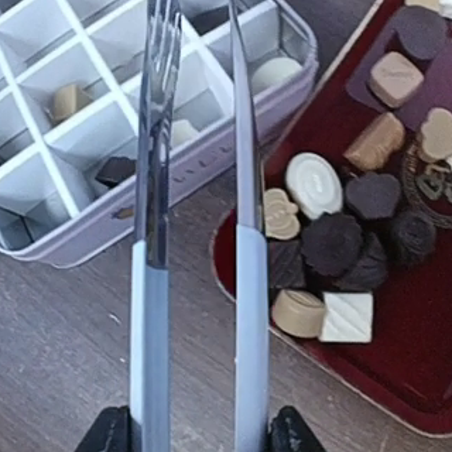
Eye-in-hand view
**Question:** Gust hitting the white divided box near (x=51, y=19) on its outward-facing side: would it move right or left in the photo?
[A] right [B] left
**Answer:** A

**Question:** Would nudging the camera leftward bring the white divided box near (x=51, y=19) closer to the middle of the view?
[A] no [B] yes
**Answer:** B

